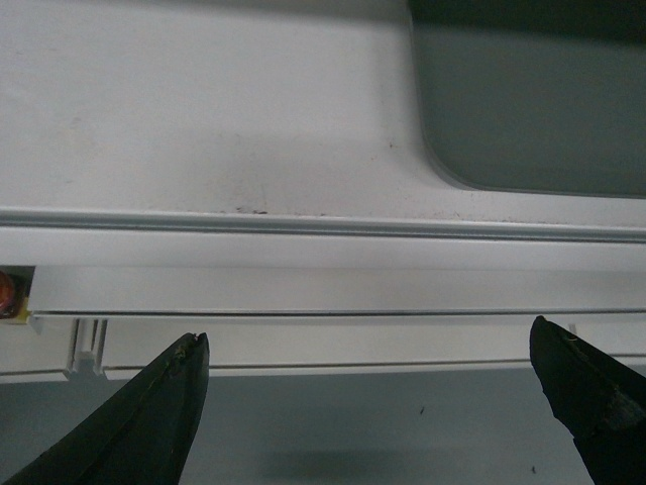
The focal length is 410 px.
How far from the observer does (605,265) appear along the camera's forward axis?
234 mm

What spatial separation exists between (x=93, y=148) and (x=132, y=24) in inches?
3.32

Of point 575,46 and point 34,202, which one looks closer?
point 34,202

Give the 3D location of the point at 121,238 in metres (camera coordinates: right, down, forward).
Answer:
(-0.103, -0.005, 0.197)

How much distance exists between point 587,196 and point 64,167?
0.29 m

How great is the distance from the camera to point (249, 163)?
0.22 metres

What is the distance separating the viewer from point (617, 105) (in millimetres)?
257

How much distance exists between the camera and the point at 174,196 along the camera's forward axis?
20.5 centimetres

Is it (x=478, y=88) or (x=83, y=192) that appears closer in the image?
(x=83, y=192)

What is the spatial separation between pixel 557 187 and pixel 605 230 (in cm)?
3.7

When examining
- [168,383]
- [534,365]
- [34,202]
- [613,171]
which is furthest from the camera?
[613,171]

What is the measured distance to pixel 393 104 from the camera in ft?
0.78

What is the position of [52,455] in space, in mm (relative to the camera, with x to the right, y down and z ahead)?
(-45, 33, 64)

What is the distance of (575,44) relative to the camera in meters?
0.27

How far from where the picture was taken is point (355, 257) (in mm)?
216

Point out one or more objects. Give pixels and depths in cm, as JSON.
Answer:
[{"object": "tray", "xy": [535, 101], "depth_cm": 24.8}]

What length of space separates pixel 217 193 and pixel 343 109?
87 millimetres

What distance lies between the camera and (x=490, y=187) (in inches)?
8.88
